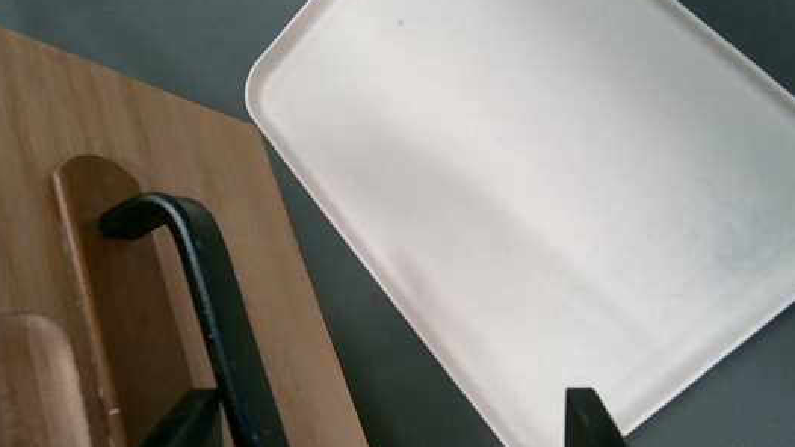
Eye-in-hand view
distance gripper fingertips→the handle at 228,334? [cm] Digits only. 4.5
